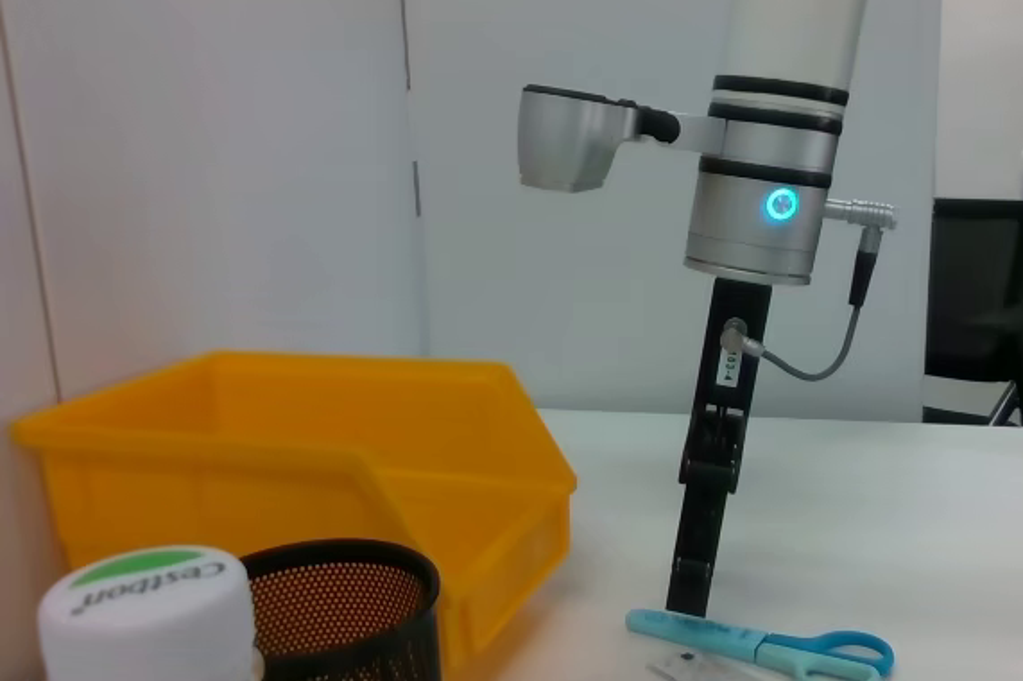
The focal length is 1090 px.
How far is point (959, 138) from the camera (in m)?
2.244
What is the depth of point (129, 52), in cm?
55.6
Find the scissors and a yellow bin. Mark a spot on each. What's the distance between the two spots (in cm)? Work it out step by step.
Scissors: pixel (798, 656), depth ≈ 47.7 cm
Yellow bin: pixel (244, 454), depth ≈ 44.8 cm
Difference across the image ≈ 25.0 cm
Depth difference = 47.7 - 44.8 = 2.9 cm
Total distance = √(difference across the image² + depth difference²) = √(25.0² + 2.9²) = 25.2 cm
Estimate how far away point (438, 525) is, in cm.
56.6
